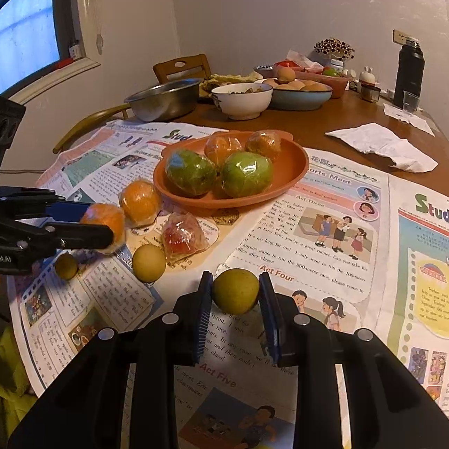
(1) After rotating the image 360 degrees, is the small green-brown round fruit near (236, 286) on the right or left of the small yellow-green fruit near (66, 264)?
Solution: right
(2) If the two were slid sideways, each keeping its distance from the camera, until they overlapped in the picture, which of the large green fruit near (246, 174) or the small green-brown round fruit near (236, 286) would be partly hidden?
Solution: the large green fruit
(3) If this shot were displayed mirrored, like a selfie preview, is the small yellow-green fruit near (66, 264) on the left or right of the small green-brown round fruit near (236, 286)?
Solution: right
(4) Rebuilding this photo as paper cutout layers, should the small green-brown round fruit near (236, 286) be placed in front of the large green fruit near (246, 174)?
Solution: yes
